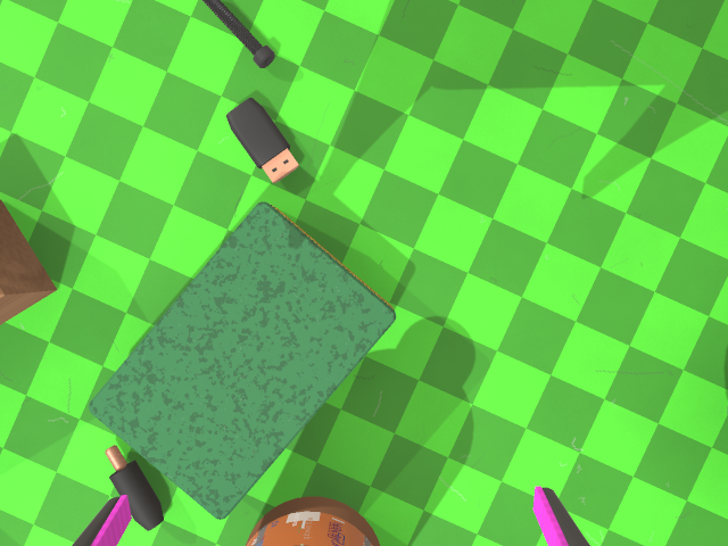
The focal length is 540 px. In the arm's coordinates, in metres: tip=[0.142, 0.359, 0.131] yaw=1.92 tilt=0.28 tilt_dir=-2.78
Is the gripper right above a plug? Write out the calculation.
Plug: at (135, 489)
Going straight down, the gripper lands at: (348, 391)
Error right in the picture ≈ -0.094 m
Error up in the picture ≈ -0.038 m
Picture right, in the arm's axes = (cos(yaw), sin(yaw)) = (cos(1.92), sin(1.92)) = (-0.342, 0.940)
Picture up, in the arm's axes = (-sin(yaw), cos(yaw)) = (-0.940, -0.342)
Move = error right × picture right + error up × picture up = -0.094 × (-0.342, 0.940) + (-0.038) × (-0.940, -0.342) = (0.068, -0.075) m
Goal = tip + move = (0.142, 0.359) + (0.068, -0.075) = (0.210, 0.284) m
Distance to move = √(0.068² + (-0.075)²) = 0.101 m
Lined up (within 0.02 m)? 0.101 ≥ 0.02, so no
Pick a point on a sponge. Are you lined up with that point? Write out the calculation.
Sponge: at (242, 360)
Going straight down, the gripper lands at: (348, 391)
Error right in the picture ≈ -0.042 m
Error up in the picture ≈ 0.020 m
Picture right, in the arm's axes = (cos(yaw), sin(yaw)) = (cos(1.92), sin(1.92)) = (-0.342, 0.940)
Picture up, in the arm's axes = (-sin(yaw), cos(yaw)) = (-0.940, -0.342)
Move = error right × picture right + error up × picture up = -0.042 × (-0.342, 0.940) + 0.020 × (-0.940, -0.342) = (-0.004, -0.046) m
Goal = tip + move = (0.142, 0.359) + (-0.004, -0.046) = (0.138, 0.313) m
Distance to move = √((-0.004)² + (-0.046)²) = 0.046 m
Lined up (within 0.02 m)? 0.046 ≥ 0.02, so no
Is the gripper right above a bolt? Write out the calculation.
Bolt: at (242, 33)
Going straight down, the gripper lands at: (348, 391)
Error right in the picture ≈ -0.042 m
Error up in the picture ≈ 0.160 m
Picture right, in the arm's axes = (cos(yaw), sin(yaw)) = (cos(1.92), sin(1.92)) = (-0.342, 0.940)
Picture up, in the arm's axes = (-sin(yaw), cos(yaw)) = (-0.940, -0.342)
Move = error right × picture right + error up × picture up = -0.042 × (-0.342, 0.940) + 0.160 × (-0.940, -0.342) = (-0.136, -0.094) m
Goal = tip + move = (0.142, 0.359) + (-0.136, -0.094) = (0.006, 0.265) m
Distance to move = √((-0.136)² + (-0.094)²) = 0.165 m
Lined up (within 0.02 m)? 0.165 ≥ 0.02, so no
